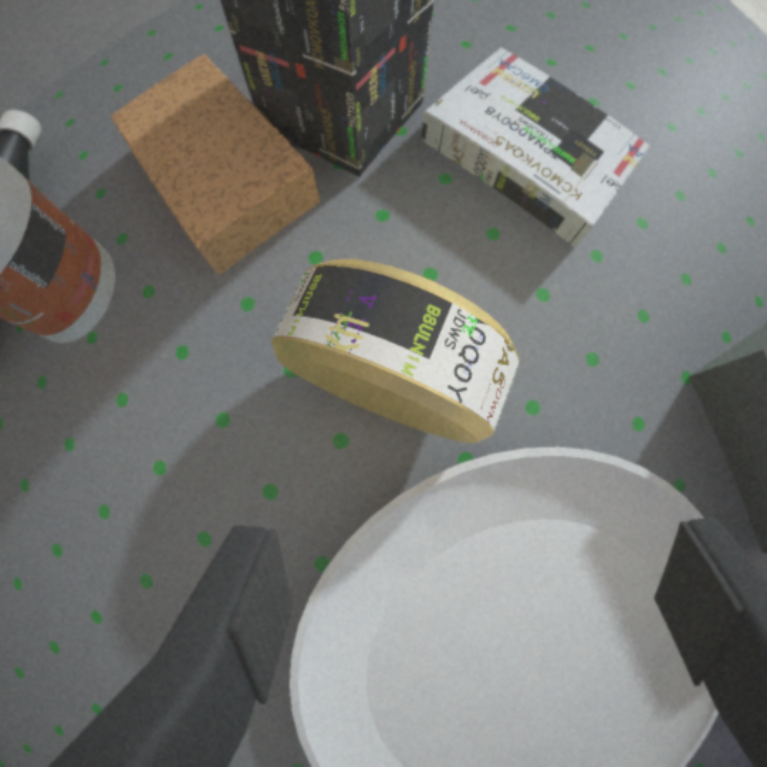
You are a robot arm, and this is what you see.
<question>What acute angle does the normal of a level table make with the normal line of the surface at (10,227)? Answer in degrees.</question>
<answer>89 deg</answer>
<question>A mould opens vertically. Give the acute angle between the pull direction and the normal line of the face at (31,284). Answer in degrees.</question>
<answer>90 deg</answer>
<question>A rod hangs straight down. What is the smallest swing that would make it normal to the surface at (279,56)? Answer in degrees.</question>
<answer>90 deg</answer>
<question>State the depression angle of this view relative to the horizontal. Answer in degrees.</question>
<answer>80 deg</answer>
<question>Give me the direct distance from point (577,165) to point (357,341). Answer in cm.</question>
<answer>16 cm</answer>
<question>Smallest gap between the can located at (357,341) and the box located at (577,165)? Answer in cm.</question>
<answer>8 cm</answer>
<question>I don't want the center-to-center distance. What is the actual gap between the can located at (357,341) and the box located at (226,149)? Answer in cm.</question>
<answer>5 cm</answer>
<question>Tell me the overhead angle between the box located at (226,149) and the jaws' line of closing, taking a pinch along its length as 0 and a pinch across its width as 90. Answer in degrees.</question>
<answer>50 deg</answer>
